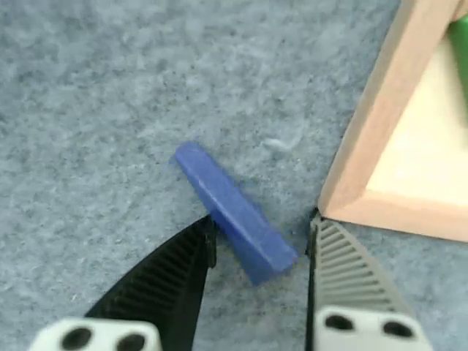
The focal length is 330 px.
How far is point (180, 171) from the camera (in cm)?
10.8
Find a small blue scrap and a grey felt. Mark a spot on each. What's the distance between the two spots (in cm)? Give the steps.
Small blue scrap: at (264, 254), depth ≈ 10.9 cm
Grey felt: at (110, 82), depth ≈ 9.4 cm
Offset across the image ≈ 6.9 cm
Depth offset = 10.9 - 9.4 = 1.5 cm
Straight-line distance = √(offset across the image² + depth offset²) = √(6.9² + 1.5²) = 7.1 cm
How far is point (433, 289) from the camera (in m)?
0.137
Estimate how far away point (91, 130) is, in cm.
10.1
